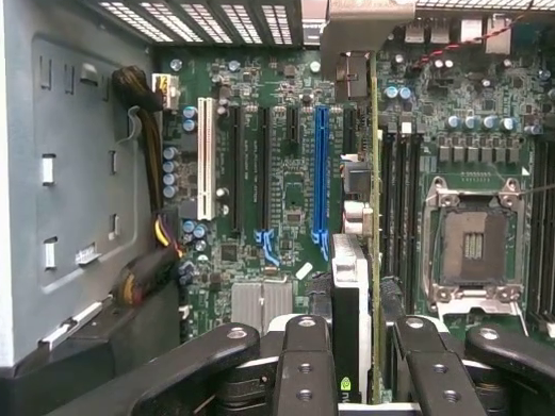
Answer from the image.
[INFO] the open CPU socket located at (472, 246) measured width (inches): 3.1
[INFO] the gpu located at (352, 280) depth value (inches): 5.2
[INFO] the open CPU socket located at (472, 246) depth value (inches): 12.4
